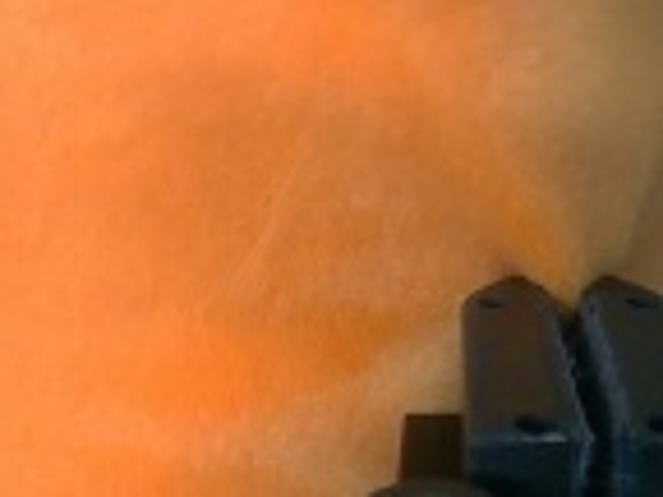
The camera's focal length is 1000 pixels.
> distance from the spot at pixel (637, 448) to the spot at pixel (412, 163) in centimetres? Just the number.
8.2
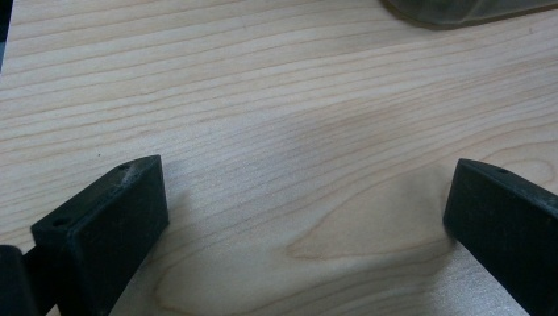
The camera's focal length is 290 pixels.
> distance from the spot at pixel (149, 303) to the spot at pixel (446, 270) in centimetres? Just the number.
9.4
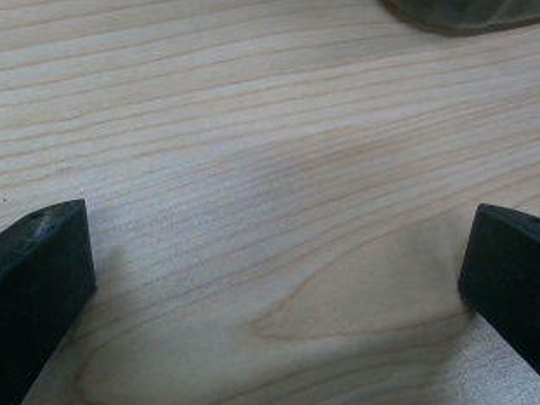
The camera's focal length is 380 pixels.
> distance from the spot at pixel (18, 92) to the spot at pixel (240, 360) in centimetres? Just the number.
10.9
